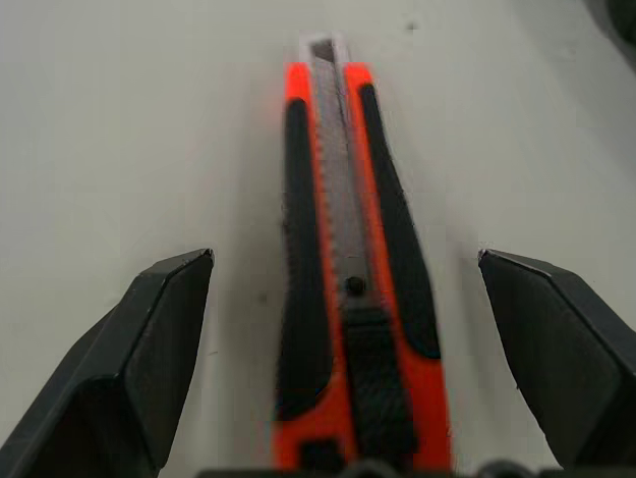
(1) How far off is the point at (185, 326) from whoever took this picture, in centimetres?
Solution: Roughly 8.0 centimetres
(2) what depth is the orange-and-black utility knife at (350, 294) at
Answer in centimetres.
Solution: Roughly 8.6 centimetres
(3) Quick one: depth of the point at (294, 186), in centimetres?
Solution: Roughly 10.0 centimetres
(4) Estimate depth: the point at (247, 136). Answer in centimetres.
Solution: Roughly 12.5 centimetres
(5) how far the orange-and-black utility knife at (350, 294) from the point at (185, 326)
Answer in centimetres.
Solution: Roughly 3.5 centimetres
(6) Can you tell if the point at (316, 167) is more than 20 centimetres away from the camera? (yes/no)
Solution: No
